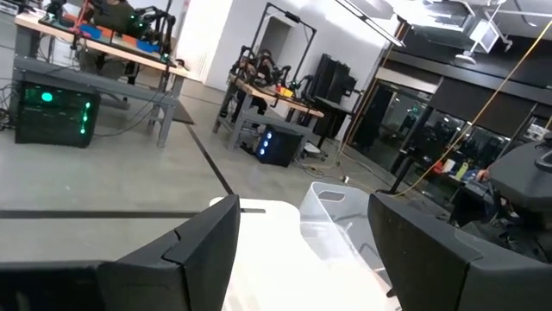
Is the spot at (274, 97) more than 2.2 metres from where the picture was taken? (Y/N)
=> Y
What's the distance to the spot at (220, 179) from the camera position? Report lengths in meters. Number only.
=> 2.99
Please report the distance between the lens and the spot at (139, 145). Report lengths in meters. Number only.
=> 2.97
